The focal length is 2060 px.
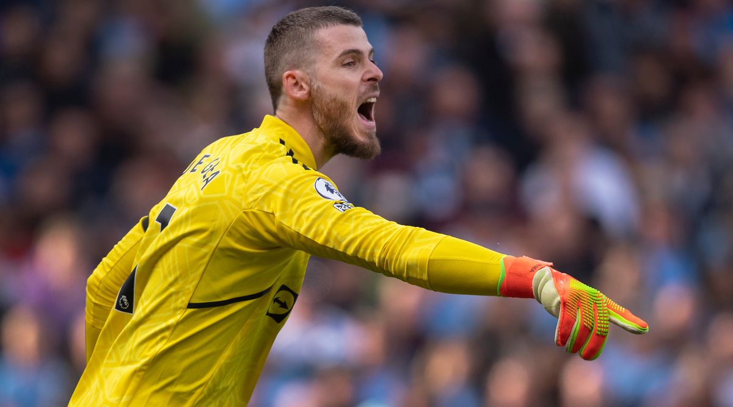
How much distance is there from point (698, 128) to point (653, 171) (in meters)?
0.87

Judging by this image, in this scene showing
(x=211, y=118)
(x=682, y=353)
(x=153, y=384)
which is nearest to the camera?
(x=153, y=384)

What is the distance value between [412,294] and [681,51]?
5.45 metres

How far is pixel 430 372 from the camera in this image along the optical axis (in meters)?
15.3

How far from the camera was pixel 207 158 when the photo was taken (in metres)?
8.01

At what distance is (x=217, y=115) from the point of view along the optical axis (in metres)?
20.5

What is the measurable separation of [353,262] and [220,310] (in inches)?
40.2

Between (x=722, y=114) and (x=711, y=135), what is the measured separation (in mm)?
602

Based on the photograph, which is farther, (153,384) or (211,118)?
(211,118)

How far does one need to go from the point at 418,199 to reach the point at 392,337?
2426 millimetres

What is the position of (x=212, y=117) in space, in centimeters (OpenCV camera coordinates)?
(-153, -85, 2047)

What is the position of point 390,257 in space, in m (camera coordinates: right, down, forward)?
(0.08, 0.18, 6.67)

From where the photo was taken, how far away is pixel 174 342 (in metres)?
7.71

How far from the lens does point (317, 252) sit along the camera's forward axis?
23.0 ft

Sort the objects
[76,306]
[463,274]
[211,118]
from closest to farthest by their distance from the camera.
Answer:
[463,274] → [76,306] → [211,118]

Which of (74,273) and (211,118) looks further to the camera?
(211,118)

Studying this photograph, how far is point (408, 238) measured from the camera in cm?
673

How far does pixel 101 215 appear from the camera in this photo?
1897 cm

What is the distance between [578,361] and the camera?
573 inches

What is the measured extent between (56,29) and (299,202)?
49.2ft

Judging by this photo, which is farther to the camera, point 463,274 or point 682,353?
point 682,353

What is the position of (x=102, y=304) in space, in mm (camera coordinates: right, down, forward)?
(-1147, 438, 8977)

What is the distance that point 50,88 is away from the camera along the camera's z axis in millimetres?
20672
